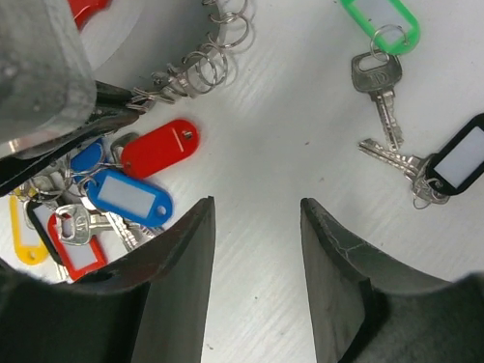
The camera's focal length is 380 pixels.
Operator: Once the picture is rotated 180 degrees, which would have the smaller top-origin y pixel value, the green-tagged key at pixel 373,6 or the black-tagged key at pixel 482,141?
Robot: the black-tagged key
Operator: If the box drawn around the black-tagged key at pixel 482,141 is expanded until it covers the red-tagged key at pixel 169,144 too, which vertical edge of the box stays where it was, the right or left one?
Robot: right
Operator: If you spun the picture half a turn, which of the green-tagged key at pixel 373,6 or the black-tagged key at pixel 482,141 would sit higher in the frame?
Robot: the black-tagged key
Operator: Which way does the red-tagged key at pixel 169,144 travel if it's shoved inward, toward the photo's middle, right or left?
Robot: right
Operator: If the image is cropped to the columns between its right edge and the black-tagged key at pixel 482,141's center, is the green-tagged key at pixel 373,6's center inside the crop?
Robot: no
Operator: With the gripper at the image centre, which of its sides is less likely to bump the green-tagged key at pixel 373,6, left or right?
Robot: left
